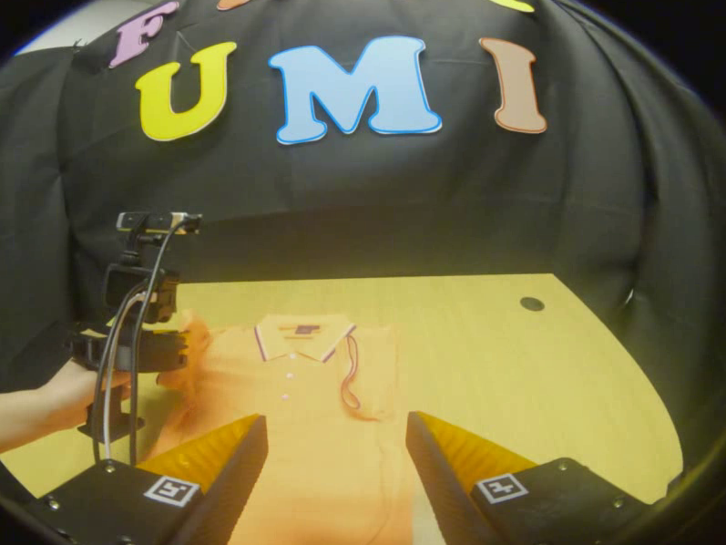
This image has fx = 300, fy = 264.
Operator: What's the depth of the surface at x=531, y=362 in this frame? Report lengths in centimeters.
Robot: 37.4 cm
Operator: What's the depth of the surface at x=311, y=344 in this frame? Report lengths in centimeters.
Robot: 44.1 cm
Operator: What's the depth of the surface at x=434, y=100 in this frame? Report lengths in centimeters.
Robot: 51.8 cm
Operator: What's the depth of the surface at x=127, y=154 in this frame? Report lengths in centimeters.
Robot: 54.2 cm
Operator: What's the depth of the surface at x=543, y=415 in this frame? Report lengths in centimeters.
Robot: 27.8 cm
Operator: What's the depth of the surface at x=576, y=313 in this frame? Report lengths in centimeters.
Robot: 47.9 cm
